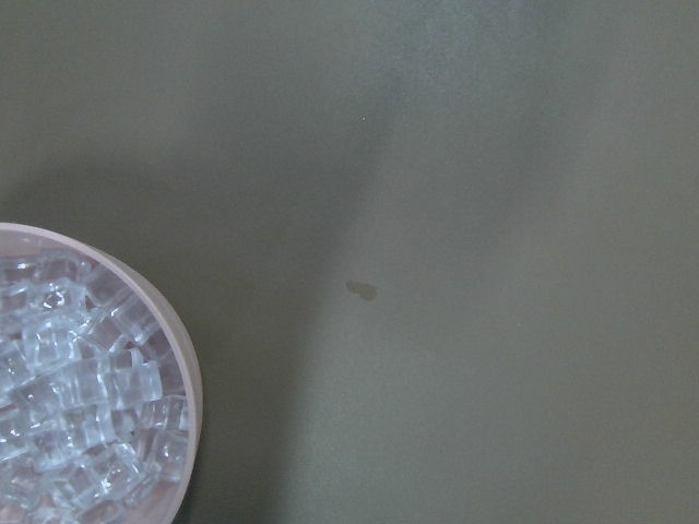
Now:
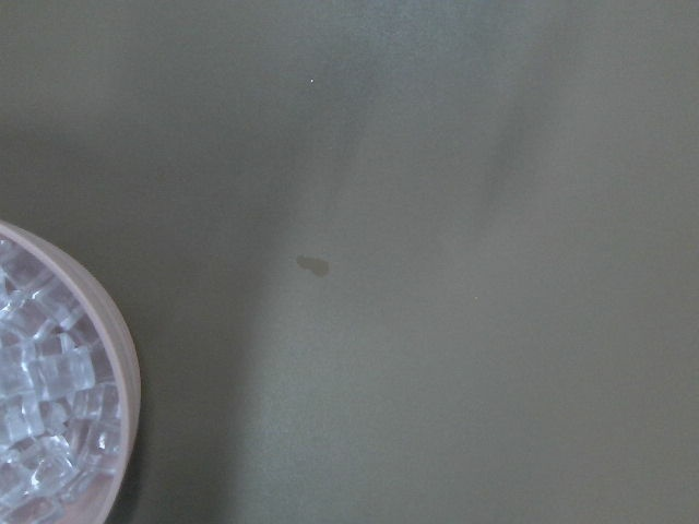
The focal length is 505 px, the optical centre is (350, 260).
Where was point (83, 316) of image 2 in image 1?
[156, 332]
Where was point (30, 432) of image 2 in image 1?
[102, 439]
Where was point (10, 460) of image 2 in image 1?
[83, 464]
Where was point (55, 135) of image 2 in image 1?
[130, 168]
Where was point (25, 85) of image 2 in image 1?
[106, 123]
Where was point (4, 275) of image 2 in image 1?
[86, 294]
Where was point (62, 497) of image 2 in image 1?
[127, 501]
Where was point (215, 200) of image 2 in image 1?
[272, 227]
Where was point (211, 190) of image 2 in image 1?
[269, 218]
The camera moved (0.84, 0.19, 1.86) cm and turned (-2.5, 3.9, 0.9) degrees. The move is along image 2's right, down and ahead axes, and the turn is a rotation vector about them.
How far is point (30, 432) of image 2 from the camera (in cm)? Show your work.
In image 1: (102, 439)
Lens distortion: small
Corrected for the turn = (102, 439) rotated by (2.5, -3.9, -0.9) degrees = (65, 425)
Parallax in x = 65 - 30 = 35 px
Pixels from centre = 65 - 350 = -285 px
Depth = (focal length * move right - pixels from centre * move ahead) / parallax = (505 * 0.84 - (-285) * 1.86) / 35 = (424.2 - (-530.1)) / 35 = 954.3 / 35 = 27.3 cm
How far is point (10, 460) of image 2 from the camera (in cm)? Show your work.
In image 1: (83, 464)
Lens distortion: small
Corrected for the turn = (83, 464) rotated by (2.5, -3.9, -0.9) degrees = (46, 451)
Parallax in x = 46 - 10 = 36 px
Pixels from centre = 46 - 350 = -304 px
Depth = (focal length * move right - pixels from centre * move ahead) / parallax = (505 * 0.84 - (-304) * 1.86) / 36 = (424.2 - (-565.44)) / 36 = 989.64 / 36 = 27.5 cm
